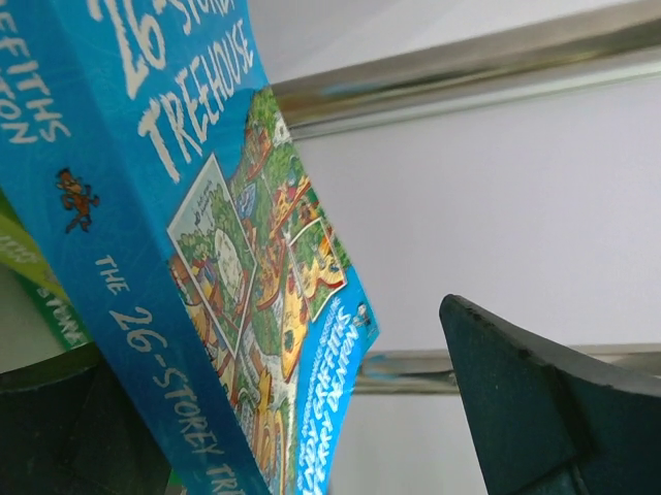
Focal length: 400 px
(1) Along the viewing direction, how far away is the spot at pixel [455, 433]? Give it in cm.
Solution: 55.0 cm.
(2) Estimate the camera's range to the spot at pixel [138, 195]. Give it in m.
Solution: 0.068 m.
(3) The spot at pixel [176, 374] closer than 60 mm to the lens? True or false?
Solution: False.
